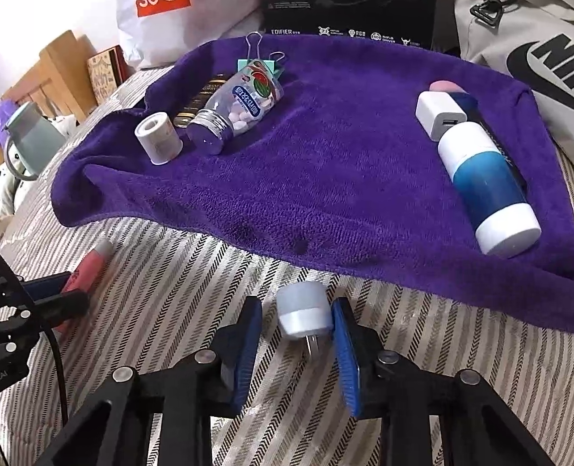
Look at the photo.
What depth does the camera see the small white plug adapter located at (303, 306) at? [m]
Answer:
Estimated at 0.108 m.
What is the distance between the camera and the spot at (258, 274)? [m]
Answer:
It's about 0.142 m away.
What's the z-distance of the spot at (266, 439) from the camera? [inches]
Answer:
3.8 in from the camera.
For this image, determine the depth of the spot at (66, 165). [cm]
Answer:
Looks like 15.8 cm.
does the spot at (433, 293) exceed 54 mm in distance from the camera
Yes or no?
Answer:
yes
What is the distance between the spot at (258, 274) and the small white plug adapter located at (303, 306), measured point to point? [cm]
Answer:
Around 4.1 cm, point to point.
